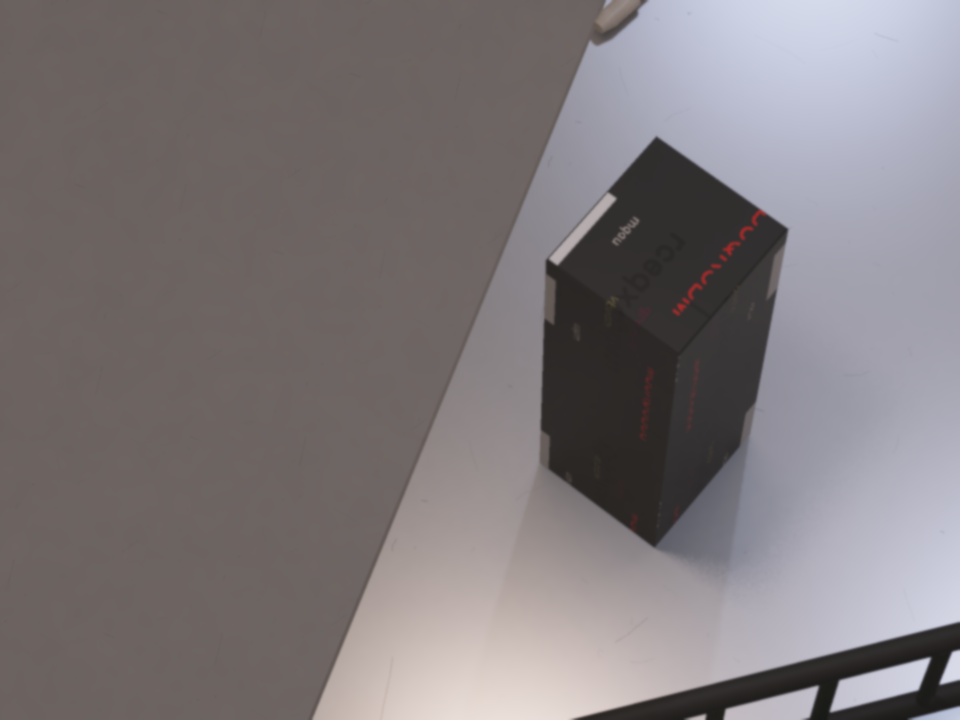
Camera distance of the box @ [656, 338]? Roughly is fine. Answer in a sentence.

The z-distance from the camera to the box @ [656, 338] is 1.2 metres.

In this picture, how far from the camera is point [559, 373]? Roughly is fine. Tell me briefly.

Looking through the camera, point [559, 373] is about 1.3 metres away.

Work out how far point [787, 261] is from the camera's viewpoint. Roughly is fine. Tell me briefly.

Measured from the camera, point [787, 261] is 1.4 metres away.

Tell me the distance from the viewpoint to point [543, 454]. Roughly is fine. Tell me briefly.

Measured from the camera, point [543, 454] is 1.4 metres away.

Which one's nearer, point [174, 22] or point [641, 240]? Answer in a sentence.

Comparing point [174, 22] with point [641, 240], the nearer to the camera is point [641, 240].

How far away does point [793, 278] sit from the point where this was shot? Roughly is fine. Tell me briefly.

The camera's distance to point [793, 278] comes out to 1.4 metres.

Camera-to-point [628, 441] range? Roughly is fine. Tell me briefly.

Point [628, 441] lies at roughly 1.3 metres from the camera.

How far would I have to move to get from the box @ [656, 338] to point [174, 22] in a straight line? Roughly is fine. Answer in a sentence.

Measured point to point, the box @ [656, 338] and point [174, 22] are 1.3 metres apart.

